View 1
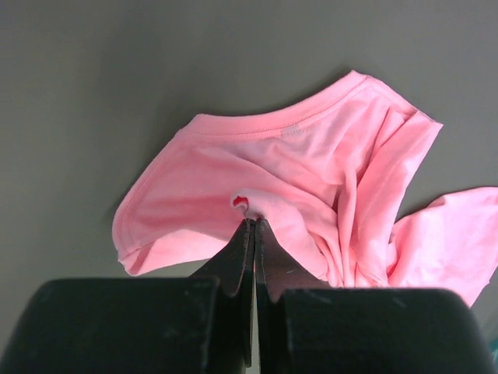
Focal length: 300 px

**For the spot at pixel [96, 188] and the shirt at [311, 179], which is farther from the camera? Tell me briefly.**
The shirt at [311, 179], by depth.

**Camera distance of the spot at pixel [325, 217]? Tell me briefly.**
It's roughly 287 millimeters from the lens.

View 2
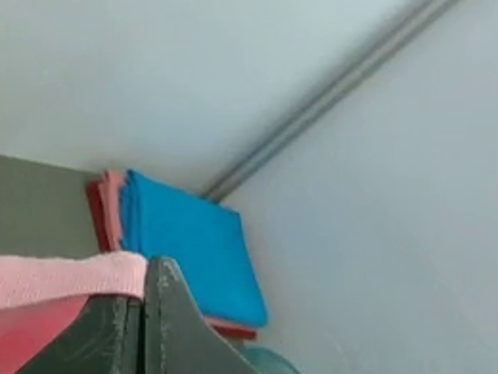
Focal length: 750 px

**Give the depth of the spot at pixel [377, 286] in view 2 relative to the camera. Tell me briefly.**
I'd say 1076 millimeters.

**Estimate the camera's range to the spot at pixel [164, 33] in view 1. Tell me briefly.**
Roughly 212 millimeters from the viewpoint.

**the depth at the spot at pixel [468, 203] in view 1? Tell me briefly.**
Roughly 385 millimeters from the viewpoint.

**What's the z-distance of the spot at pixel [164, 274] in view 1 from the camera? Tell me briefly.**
That's 271 millimeters.

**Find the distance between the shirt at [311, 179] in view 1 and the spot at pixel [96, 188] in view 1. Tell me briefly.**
About 176 millimeters.

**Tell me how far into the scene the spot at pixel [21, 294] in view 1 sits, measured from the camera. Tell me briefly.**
227 millimeters, roughly.

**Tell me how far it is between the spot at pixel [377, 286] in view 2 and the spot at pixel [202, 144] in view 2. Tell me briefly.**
The distance is about 336 millimeters.

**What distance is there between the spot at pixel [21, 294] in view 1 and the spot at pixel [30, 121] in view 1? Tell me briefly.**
My estimate is 130 millimeters.

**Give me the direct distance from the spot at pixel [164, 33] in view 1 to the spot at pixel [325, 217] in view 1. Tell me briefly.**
It's about 203 millimeters.

